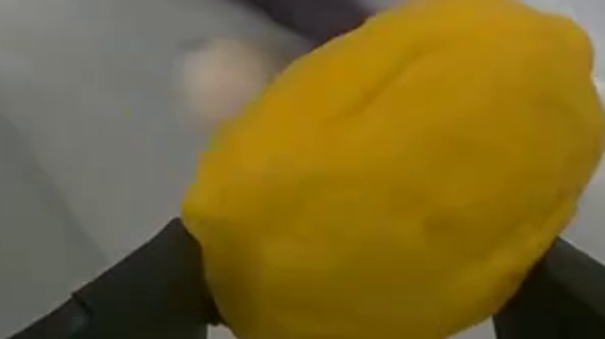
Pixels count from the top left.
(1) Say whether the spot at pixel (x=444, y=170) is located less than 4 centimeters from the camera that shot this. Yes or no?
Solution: no
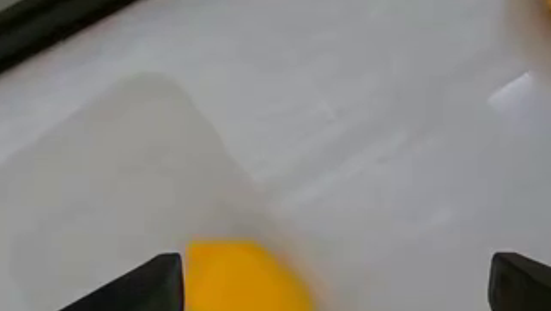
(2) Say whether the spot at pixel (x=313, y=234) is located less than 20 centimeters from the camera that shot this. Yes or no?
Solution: no
